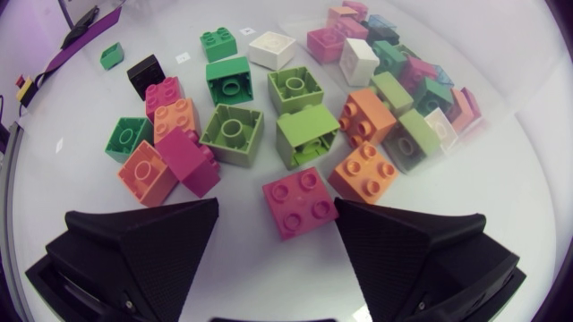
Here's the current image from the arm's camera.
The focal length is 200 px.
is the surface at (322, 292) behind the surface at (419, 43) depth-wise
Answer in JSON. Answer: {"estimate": true}
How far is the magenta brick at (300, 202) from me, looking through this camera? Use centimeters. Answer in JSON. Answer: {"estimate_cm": 10.1}
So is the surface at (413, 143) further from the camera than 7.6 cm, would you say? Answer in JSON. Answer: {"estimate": true}
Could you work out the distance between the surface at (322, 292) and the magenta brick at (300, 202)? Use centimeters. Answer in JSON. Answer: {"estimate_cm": 5.7}
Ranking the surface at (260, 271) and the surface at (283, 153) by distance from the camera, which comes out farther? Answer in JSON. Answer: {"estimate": "surface at (283, 153)"}
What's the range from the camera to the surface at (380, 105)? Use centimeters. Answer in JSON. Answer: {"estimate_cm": 11.9}
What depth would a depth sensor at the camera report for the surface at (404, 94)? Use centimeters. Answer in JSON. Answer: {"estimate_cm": 10.0}
